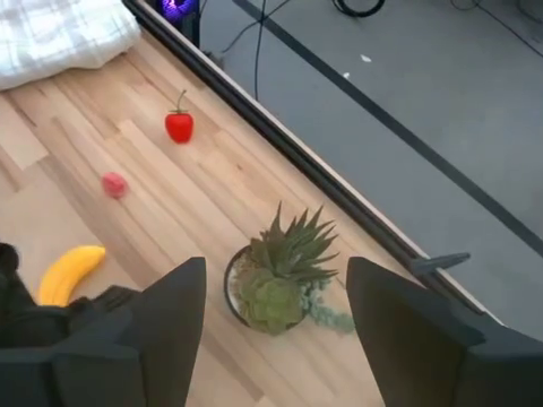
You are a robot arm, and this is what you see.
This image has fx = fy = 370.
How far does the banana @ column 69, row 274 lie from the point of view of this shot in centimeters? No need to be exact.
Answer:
40 cm
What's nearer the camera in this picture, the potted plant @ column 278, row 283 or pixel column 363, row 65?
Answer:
the potted plant @ column 278, row 283
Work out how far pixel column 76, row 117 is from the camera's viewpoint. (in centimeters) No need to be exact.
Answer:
52 cm
